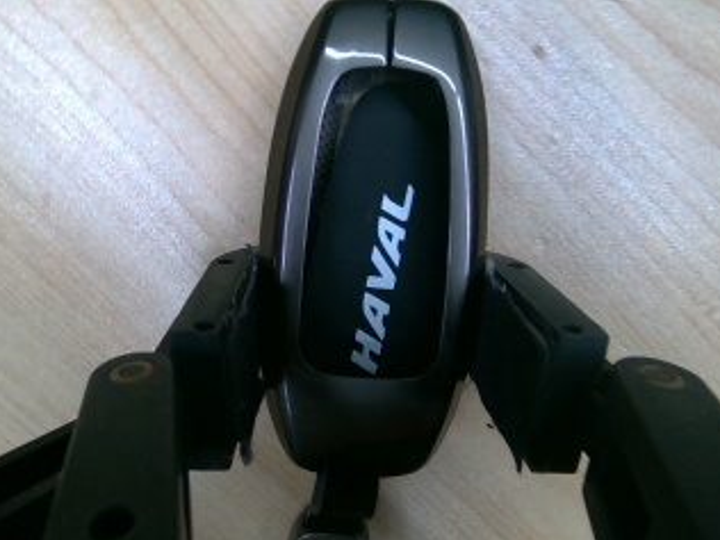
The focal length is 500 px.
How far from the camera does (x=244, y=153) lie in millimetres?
99

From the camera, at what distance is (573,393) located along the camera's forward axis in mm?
70

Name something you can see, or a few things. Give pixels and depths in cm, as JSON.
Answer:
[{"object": "glossy dark key fob", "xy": [372, 215], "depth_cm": 8.1}]

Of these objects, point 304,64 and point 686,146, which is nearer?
point 304,64

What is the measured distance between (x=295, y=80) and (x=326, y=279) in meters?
0.03

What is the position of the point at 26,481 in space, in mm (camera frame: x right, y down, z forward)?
(-44, 28, 61)

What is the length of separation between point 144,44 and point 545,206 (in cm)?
8.7

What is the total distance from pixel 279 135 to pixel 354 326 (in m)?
0.03

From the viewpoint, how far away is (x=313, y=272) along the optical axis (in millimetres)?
81

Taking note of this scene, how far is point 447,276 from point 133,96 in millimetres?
70

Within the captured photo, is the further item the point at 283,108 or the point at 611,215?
the point at 611,215

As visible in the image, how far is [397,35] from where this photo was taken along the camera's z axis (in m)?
0.07

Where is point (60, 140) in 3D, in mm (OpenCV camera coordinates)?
(-61, -26, 96)

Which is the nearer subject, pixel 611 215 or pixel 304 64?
pixel 304 64

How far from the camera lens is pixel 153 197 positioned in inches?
3.92

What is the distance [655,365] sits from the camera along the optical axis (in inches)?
2.77

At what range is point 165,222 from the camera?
0.10 m

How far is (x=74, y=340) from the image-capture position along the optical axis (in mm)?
105
